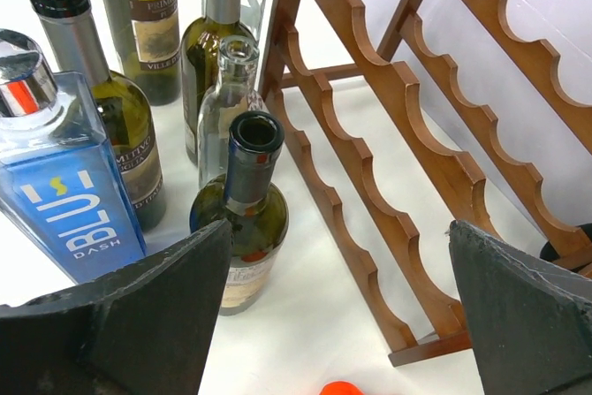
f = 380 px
If the blue bottle near (44, 170) tows the green wine bottle near (239, 198) behind it, which way is the pair heading in the image, right or left?
Answer:
Left
Swiping on a touchscreen showing this image from the green wine bottle near (239, 198) straight over to the blue bottle near (44, 170), would the swipe go right or left?
Answer:
Left
